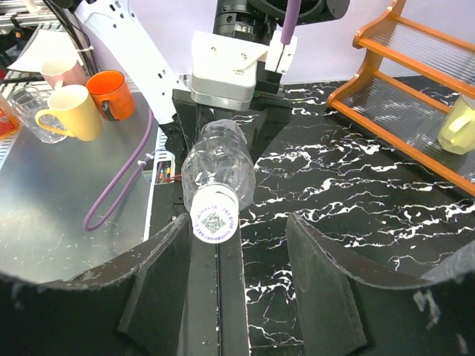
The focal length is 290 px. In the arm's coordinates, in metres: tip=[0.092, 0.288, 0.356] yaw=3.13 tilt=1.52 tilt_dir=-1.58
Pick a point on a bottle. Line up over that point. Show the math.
Bottle: pixel (218, 174)
Spot straight below the gripper: (246, 337)
Gap right in the picture ≈ -0.014 m
Gap up in the picture ≈ 0.054 m
Picture right, in the arm's axes = (cos(yaw), sin(yaw)) = (cos(3.13), sin(3.13)) = (-1.000, 0.012)
Picture up, in the arm's axes = (-sin(yaw), cos(yaw)) = (-0.012, -1.000)
Move = gap right × picture right + gap up × picture up = -0.014 × (-1.000, 0.012) + 0.054 × (-0.012, -1.000) = (0.013, -0.054) m
Target = tip + move = (0.092, 0.288) + (0.013, -0.054) = (0.105, 0.234) m
Length of the move = √(0.013² + (-0.054)²) = 0.056 m
Lined up before the move (within 0.02 m)? 0.056 ≥ 0.02, so no
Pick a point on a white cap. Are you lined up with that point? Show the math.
White cap: pixel (215, 204)
Spot straight below the gripper: (246, 337)
Gap right in the picture ≈ -0.013 m
Gap up in the picture ≈ 0.022 m
Picture right, in the arm's axes = (cos(yaw), sin(yaw)) = (cos(3.13), sin(3.13)) = (-1.000, 0.012)
Picture up, in the arm's axes = (-sin(yaw), cos(yaw)) = (-0.012, -1.000)
Move = gap right × picture right + gap up × picture up = -0.013 × (-1.000, 0.012) + 0.022 × (-0.012, -1.000) = (0.013, -0.022) m
Target = tip + move = (0.092, 0.288) + (0.013, -0.022) = (0.105, 0.266) m
Length of the move = √(0.013² + (-0.022)²) = 0.026 m
Lined up (within 0.02 m)? 0.026 ≥ 0.02, so no
